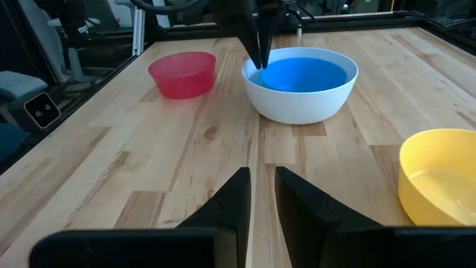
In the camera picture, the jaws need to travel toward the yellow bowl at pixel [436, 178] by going down.
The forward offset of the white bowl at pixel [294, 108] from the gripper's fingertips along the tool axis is 20.0 cm.
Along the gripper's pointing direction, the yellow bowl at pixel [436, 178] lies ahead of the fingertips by 11.5 cm.
